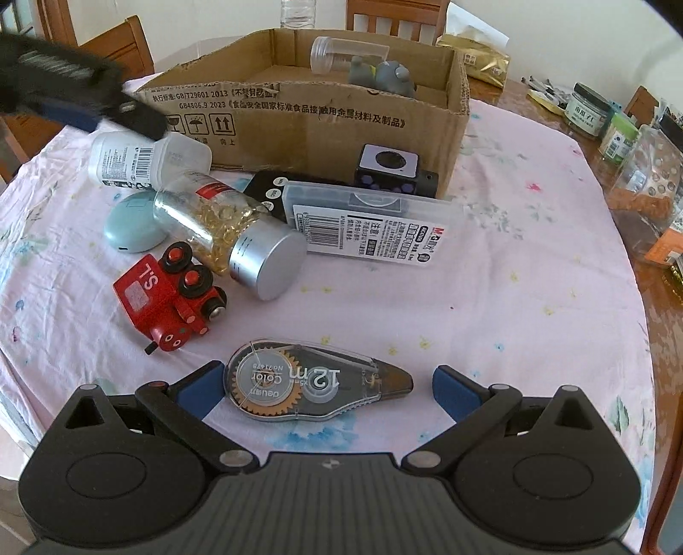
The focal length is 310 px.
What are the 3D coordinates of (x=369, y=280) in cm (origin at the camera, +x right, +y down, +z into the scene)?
(2.2, -0.7, 17.9)

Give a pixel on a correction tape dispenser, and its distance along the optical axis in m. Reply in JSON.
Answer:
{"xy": [316, 382], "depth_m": 0.131}

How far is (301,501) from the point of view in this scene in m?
0.045

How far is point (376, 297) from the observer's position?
0.173 meters

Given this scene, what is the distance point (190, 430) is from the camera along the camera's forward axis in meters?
0.064

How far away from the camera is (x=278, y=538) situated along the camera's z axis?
0.118ft

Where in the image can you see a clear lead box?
(371, 228)

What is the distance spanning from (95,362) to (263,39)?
0.401 meters

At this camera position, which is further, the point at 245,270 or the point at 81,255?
the point at 81,255

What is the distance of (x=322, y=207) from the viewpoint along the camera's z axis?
5.74 inches

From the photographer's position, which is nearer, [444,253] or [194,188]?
[194,188]

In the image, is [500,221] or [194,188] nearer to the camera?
[194,188]

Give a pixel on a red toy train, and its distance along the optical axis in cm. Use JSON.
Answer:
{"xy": [169, 296], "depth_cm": 14.0}

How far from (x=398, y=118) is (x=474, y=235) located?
3.72 inches

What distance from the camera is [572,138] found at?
0.327 m

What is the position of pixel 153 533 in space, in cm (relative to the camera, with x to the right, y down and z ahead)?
(-2.7, 3.7, 3.2)

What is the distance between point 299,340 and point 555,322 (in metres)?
0.160

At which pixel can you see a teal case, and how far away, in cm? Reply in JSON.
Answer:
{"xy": [132, 222], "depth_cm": 17.7}

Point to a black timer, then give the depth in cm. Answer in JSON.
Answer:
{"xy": [273, 190], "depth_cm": 20.7}

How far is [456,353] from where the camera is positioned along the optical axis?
0.156 m

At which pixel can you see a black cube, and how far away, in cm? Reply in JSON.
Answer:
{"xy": [393, 169], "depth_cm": 16.2}

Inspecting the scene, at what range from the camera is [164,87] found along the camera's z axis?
173mm

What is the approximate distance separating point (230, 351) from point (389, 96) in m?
0.162
